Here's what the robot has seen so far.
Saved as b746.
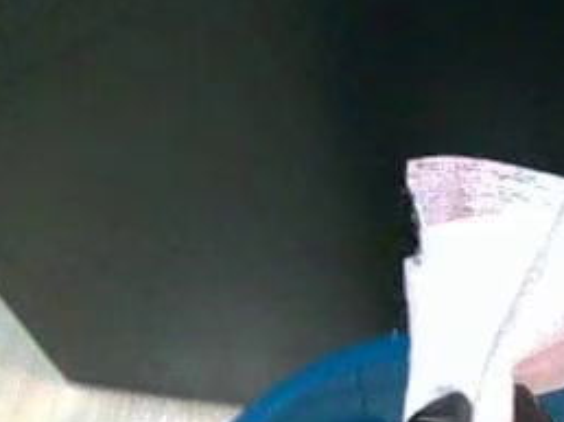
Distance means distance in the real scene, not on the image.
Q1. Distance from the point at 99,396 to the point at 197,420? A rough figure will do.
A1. 9 cm.

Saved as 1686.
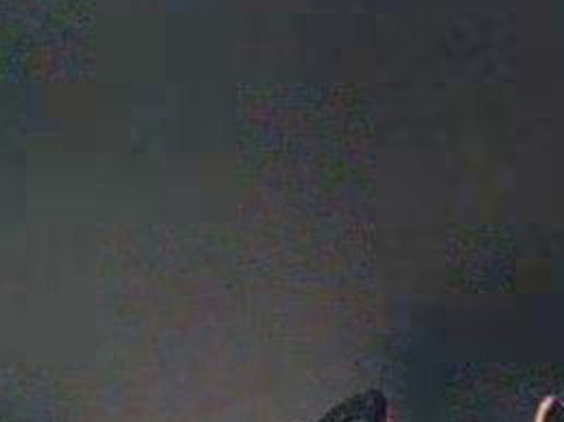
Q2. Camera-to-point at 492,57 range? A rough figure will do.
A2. 33 cm.

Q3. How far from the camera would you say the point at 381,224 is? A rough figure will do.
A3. 38 cm.

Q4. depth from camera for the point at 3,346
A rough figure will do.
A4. 50 cm.

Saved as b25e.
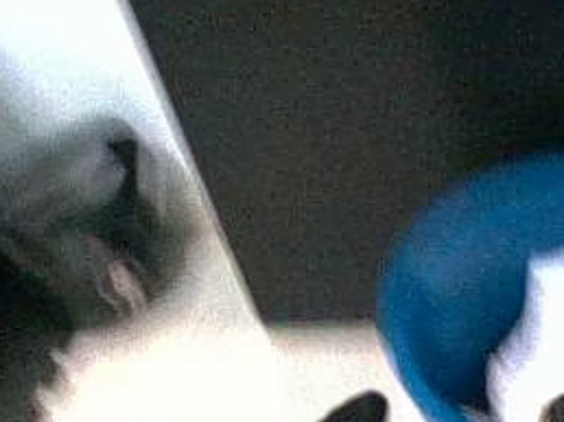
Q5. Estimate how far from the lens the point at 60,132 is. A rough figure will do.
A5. 104 cm.

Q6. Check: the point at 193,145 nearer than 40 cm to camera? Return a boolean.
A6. False

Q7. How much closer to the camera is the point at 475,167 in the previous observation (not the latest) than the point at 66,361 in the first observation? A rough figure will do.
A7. 35 cm.

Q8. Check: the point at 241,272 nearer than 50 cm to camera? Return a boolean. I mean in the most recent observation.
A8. False

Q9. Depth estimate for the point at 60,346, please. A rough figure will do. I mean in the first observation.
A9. 68 cm.

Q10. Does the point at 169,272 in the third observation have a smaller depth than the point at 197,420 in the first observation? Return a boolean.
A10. False

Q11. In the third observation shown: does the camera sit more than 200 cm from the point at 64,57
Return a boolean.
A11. False

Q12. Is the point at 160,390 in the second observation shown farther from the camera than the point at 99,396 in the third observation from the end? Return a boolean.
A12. False

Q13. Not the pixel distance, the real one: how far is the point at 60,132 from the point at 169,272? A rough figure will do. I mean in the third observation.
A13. 20 cm.

